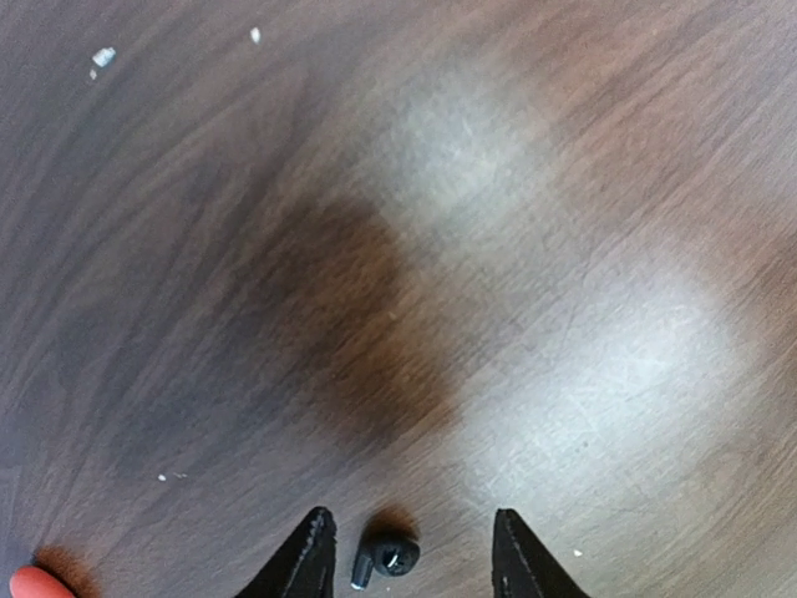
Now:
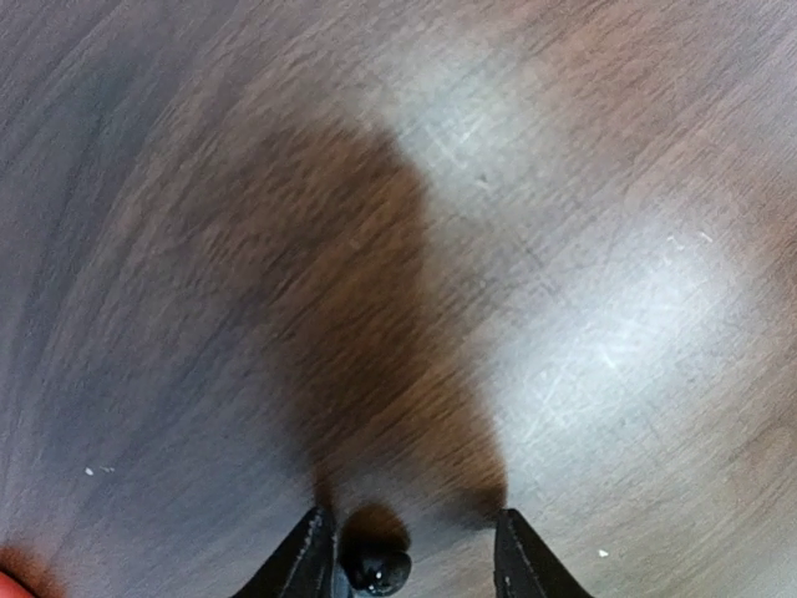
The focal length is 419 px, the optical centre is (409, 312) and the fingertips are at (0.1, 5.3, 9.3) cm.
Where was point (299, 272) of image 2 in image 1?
[354, 332]
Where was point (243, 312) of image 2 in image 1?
[311, 358]
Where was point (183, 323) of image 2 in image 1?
[264, 364]
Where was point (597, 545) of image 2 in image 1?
[571, 545]
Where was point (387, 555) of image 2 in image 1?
[402, 544]
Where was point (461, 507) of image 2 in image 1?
[462, 507]
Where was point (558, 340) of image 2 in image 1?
[533, 382]
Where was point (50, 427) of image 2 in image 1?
[131, 441]
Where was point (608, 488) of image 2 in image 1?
[577, 496]
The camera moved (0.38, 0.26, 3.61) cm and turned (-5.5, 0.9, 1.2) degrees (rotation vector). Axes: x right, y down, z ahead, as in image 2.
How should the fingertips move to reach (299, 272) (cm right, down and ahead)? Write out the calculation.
Same point in image 1: (354, 332)
Lens distortion: small
With the camera's turn undone = (354, 332) rotated by (5.5, -0.9, -1.2) degrees = (347, 293)
Disparity in x = 347 − 299 = 48 px
Pixels from centre = 347 − 409 = -62 px
Depth = (focal length × move right − pixels from centre × move ahead) ÷ disparity = (419 × 0.38 − (-62) × 3.61) ÷ 48 = (159.22 − (-223.82)) ÷ 48 = 383.04 ÷ 48 = 8.0 cm
Right of the camera = (x − centre x) × depth ÷ focal length = (299 − 409) × 8.0 ÷ 419 = -2.1 cm
Down from the camera = (y − centre y) × depth ÷ focal length = (272 − 312) × 8.0 ÷ 419 = -0.8 cm
From the fingertips = (right, down, depth) − fingertips = (-2.1, -0.8, 8.0) − (0.1, 5.3, 9.3) = (-2.2, -6.1, -1.3) cm
Between the fingers? no
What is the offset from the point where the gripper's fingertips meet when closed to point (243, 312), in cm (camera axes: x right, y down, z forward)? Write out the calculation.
Same point in image 1: (311, 358)
Lens distortion: too large to triangulate
Estimated depth ≈ 7.8 cm
Right of the camera = (x − centre x) × depth ÷ focal length = (243 − 409) × 7.8 ÷ 419 = -3.1 cm
Down from the camera = (y − centre y) × depth ÷ focal length = (312 − 312) × 7.8 ÷ 419 = 0.0 cm
From the fingertips = (right, down, depth) − fingertips = (-3.1, 0.0, 7.8) − (0.1, 5.3, 9.3) = (-3.2, -5.3, -1.5) cm
Between the fingers? no
